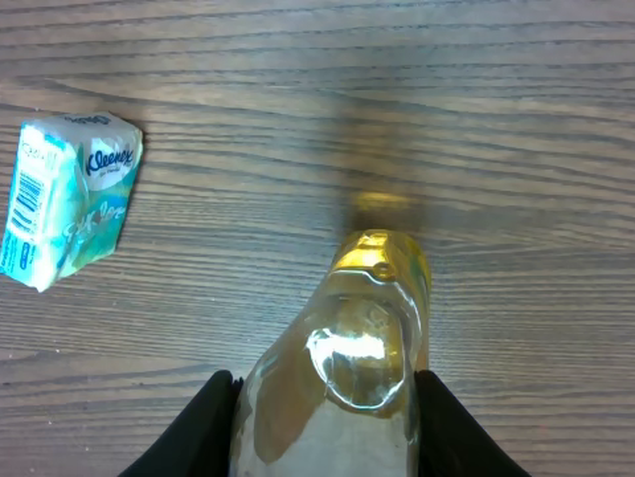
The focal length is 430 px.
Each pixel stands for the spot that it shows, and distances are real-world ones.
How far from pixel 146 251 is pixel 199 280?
1.30 inches

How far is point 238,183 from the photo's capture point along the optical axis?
222 millimetres

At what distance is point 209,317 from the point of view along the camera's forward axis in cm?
25.5

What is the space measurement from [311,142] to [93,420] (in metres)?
0.242

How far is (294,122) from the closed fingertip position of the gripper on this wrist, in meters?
0.146

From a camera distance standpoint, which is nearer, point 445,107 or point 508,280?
point 445,107

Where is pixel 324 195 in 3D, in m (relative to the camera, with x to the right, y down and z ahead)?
(0.004, -0.022, 0.220)

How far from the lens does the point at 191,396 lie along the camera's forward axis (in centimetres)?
28.0

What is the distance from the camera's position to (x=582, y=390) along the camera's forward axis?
25.1cm

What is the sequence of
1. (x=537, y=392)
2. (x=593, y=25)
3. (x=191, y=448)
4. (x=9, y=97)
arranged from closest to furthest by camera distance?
1. (x=191, y=448)
2. (x=593, y=25)
3. (x=9, y=97)
4. (x=537, y=392)

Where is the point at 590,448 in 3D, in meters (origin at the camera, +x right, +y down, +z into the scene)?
(0.176, 0.135, 0.267)

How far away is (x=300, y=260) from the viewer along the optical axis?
23.6cm

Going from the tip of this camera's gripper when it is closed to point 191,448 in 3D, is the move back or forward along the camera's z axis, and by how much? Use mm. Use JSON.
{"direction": "back", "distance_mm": 29}

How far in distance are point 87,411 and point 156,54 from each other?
9.25 inches

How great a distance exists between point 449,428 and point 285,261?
0.570ft

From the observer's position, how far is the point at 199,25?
7.71 inches

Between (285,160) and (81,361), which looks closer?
(285,160)

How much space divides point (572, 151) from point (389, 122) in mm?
89

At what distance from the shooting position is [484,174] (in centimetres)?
20.8

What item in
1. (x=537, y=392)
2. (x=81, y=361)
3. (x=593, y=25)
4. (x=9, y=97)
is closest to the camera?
(x=593, y=25)

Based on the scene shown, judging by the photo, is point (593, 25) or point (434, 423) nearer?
point (434, 423)

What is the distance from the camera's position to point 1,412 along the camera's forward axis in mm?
302

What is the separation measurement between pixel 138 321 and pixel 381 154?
174 mm

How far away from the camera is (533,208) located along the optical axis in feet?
0.696

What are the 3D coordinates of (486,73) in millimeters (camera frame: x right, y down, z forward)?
(77, -75, 191)

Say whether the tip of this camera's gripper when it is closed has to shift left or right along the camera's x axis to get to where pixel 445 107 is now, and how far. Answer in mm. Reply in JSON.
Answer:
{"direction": "right", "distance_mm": 56}

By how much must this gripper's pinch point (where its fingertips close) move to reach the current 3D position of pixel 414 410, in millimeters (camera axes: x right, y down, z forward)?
(14, -1, -13)
